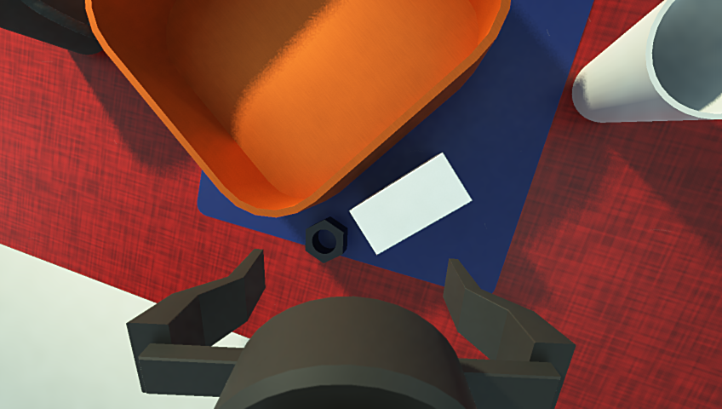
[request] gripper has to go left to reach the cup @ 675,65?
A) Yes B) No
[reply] B) No
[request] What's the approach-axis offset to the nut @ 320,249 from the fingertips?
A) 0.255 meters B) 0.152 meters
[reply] B) 0.152 meters
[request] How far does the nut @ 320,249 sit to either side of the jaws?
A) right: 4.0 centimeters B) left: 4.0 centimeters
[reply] B) left: 4.0 centimeters
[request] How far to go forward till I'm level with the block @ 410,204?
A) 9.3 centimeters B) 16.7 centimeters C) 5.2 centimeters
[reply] A) 9.3 centimeters
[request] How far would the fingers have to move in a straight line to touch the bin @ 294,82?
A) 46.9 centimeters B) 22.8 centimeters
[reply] B) 22.8 centimeters
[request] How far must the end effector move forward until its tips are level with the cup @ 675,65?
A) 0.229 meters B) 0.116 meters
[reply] B) 0.116 meters
